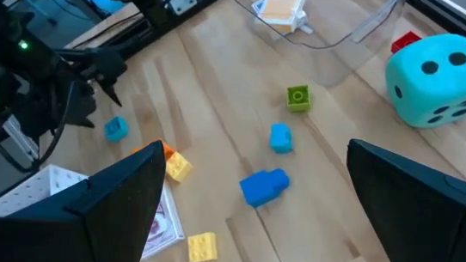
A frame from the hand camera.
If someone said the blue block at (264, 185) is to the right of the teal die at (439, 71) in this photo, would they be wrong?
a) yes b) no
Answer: a) yes
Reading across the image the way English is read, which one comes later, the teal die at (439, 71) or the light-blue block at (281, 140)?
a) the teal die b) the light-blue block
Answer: a) the teal die
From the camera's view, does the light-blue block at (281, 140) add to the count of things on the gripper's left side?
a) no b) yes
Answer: a) no
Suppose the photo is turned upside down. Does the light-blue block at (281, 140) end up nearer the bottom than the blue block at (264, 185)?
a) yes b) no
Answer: a) yes
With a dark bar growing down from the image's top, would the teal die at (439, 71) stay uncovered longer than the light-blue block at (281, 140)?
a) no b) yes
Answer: a) no
